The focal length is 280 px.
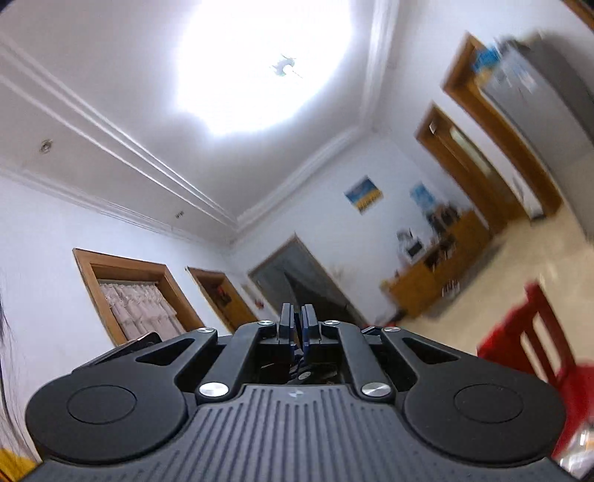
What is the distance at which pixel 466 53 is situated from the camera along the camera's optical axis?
1733 millimetres

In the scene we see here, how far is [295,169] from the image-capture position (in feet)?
12.569

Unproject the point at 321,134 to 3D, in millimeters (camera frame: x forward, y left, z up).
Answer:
(3368, -301, 1379)

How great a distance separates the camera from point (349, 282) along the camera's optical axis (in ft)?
12.449

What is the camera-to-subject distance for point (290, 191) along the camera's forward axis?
3.902 meters

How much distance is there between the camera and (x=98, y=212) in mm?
1808

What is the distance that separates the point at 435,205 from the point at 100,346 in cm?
410.2

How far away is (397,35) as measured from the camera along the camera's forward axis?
6.960ft

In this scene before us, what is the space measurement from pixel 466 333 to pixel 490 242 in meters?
1.934

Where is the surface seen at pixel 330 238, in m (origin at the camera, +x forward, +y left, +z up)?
(3.911, -0.458, 0.055)

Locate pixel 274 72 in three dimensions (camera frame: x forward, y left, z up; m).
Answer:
(1.925, 0.184, 1.361)

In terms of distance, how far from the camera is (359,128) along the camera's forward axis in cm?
370.2

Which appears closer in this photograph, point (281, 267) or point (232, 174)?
point (232, 174)

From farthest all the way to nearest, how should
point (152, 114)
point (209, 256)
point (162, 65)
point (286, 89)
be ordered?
point (209, 256) > point (286, 89) > point (152, 114) > point (162, 65)

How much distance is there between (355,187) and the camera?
3.934 meters

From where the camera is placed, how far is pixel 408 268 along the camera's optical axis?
11.631ft

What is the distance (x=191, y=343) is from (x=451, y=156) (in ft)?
13.531

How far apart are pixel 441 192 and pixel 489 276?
1604 mm

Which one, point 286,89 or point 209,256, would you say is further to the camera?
point 209,256

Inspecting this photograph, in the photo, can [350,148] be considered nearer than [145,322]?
No

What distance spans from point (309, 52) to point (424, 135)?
7.268 feet

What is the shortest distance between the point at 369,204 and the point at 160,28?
3397 mm

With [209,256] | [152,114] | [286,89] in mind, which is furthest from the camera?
[209,256]
